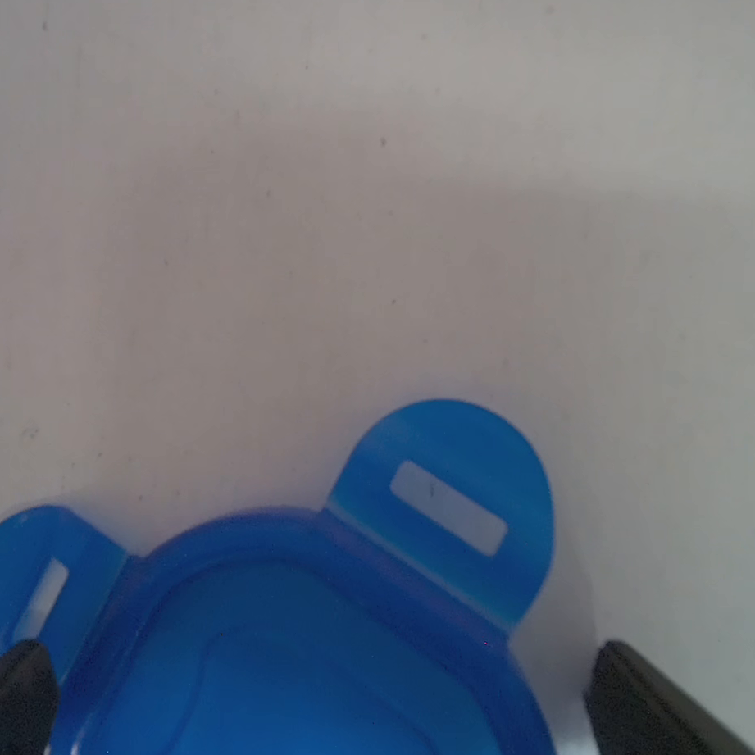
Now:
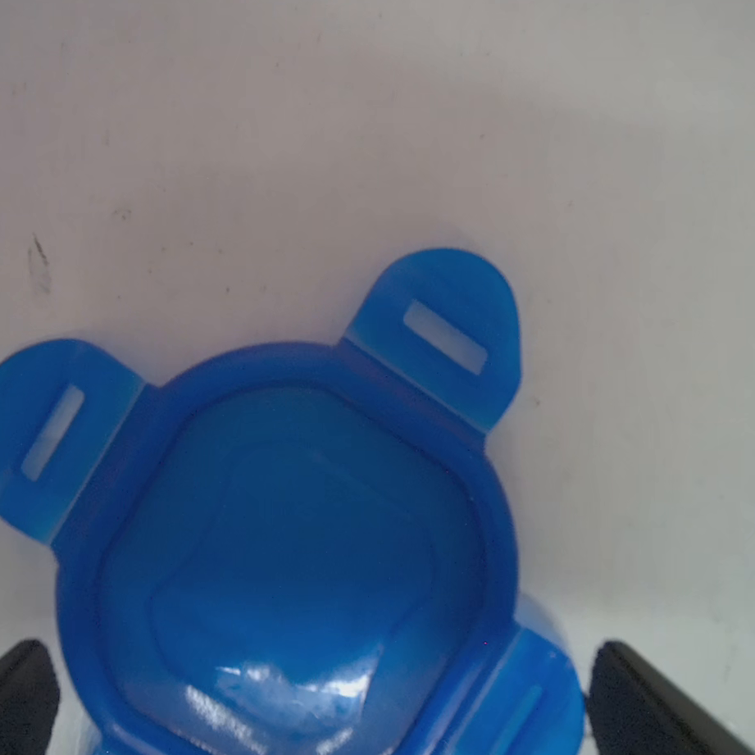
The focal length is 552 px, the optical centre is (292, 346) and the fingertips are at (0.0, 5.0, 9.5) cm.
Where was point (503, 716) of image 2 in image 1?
out of view
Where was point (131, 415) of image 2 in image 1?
[116, 586]
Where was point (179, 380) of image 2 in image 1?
[159, 553]
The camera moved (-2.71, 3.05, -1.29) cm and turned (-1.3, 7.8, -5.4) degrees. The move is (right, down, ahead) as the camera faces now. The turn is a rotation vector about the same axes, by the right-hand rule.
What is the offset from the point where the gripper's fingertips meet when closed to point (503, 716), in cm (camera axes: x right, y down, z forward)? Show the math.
In image 1: out of view, so can't triangulate
Depth ≈ 10.7 cm
Right of the camera ≈ 4.0 cm
Down from the camera ≈ 6.7 cm
Offset = (right, down, depth) − fingertips = (4.0, 6.7, 10.7) − (0.0, 5.0, 9.5) = (4.0, 1.7, 1.2) cm
Between the fingers? no
